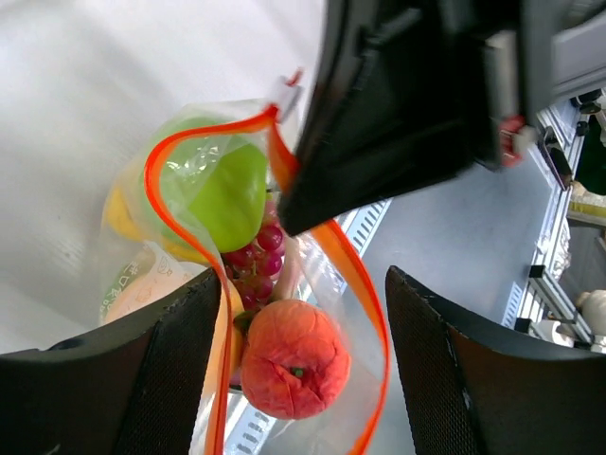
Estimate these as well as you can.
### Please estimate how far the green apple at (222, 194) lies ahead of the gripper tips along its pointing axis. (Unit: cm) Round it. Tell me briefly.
Close to 6 cm.

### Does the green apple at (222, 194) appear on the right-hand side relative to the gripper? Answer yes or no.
No.

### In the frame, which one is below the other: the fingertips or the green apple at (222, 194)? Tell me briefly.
The fingertips appear below the green apple at (222, 194) in the frame.

